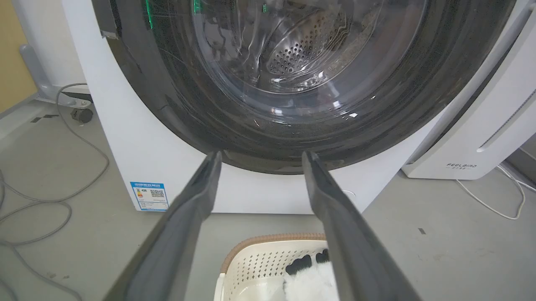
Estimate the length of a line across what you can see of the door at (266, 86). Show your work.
Actual size ≈ 47.0 cm
Endpoints: (132, 86), (464, 86)
Apparent size = 464 - 132 = 332 px
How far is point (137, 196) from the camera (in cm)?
46.0
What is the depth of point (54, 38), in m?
0.683
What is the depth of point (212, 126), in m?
0.317
